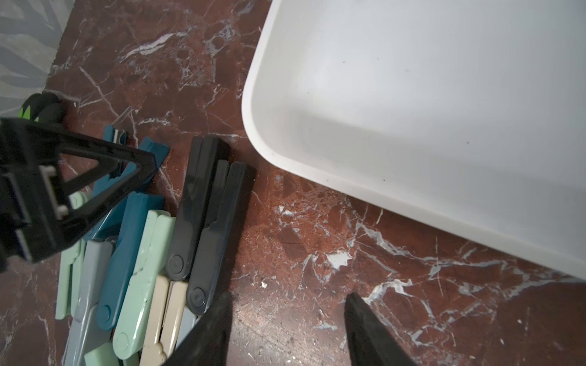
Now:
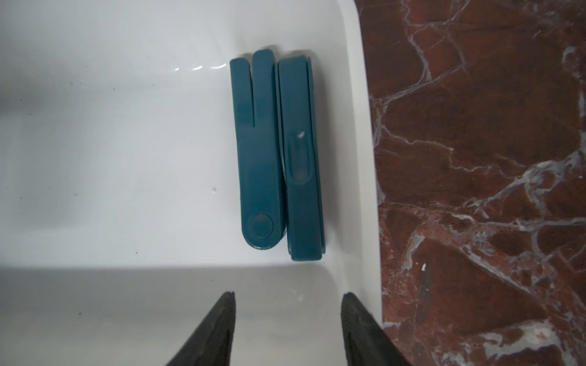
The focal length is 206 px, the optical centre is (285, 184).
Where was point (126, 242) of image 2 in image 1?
[456, 128]
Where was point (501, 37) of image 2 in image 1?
out of view
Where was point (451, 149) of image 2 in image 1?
out of view
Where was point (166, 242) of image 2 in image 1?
[511, 141]
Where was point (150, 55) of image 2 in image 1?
out of view
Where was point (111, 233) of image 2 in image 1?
[440, 115]
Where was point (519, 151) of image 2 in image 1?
out of view
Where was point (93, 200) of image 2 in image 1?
[425, 79]
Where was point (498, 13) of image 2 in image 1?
out of view
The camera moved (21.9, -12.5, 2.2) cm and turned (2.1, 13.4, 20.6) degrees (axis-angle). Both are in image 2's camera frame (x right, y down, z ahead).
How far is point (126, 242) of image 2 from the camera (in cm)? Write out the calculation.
Match in image 1: (456, 128)
Lens distortion: small
With the camera's turn undone = (456, 128) rotated by (-2.1, -13.4, -20.6) degrees = (363, 102)
Parallax in x = 363 - 126 = 237 px
Pixels from centre = 363 - 285 = 78 px
Depth = (focal length * move right - pixels from centre * move ahead) / parallax = (206 * 21.9 - 78 * 2.2) / 237 = (4511.4 - 171.6) / 237 = 4339.8 / 237 = 18.3 cm
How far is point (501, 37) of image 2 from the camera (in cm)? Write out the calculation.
Match in image 1: out of view, so can't triangulate
Depth ~ 17.4 cm
